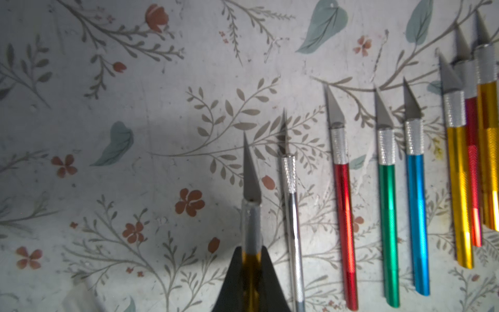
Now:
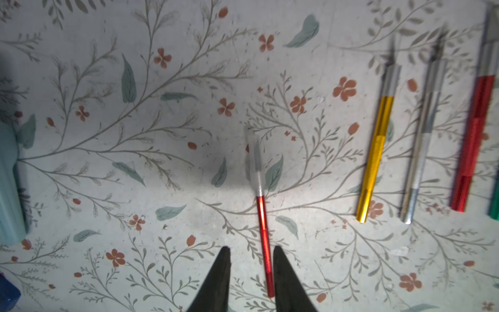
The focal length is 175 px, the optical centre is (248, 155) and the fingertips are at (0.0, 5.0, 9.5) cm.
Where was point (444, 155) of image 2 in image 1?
[325, 249]
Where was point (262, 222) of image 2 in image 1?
out of view
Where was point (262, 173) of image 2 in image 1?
out of view
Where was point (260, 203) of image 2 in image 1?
out of view
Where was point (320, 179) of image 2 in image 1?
out of view
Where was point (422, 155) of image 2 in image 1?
[297, 261]
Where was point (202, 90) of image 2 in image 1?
out of view
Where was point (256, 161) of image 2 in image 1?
out of view
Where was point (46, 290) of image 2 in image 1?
out of view
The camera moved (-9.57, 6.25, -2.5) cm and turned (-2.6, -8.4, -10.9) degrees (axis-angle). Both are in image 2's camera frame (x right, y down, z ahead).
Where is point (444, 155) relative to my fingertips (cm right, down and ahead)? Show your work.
Same point in image 1: (325, 249)
Lens distortion: small
Without the rotation = (325, 249) rotated by (2.6, 8.4, 10.9) degrees = (335, 261)
Shift in x = 335 - 444 = -109 px
Pixels from centre = 335 - 248 = 87 px
Depth = (focal length * move right - pixels from centre * move ahead) / shift = (175 * (-9.57) - 87 * (-2.5)) / (-109) = (-1674.75 - (-217.5)) / (-109) = -1457.25 / (-109) = 13.4 cm
Right of the camera = (x - centre x) * depth / focal length = (444 - 248) * 13.4 / 175 = 15.0 cm
Down from the camera = (y - centre y) * depth / focal length = (155 - 155) * 13.4 / 175 = 0.0 cm
From the fingertips = (right, down, depth) - fingertips = (15.0, 0.0, 13.4) - (0.0, 5.0, 9.5) = (15.0, -5.0, 3.9) cm
Is that point where the fingertips would close? no
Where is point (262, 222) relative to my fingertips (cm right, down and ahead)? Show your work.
Same point in image 1: out of view, so can't triangulate
Estimated depth ~ 14.8 cm
Right of the camera ~ 1.2 cm
Down from the camera ~ 5.3 cm
From the fingertips = (right, down, depth) - fingertips = (1.2, 5.3, 14.8) - (0.0, 5.0, 9.5) = (1.2, 0.3, 5.3) cm
Is that point where the fingertips would close? no
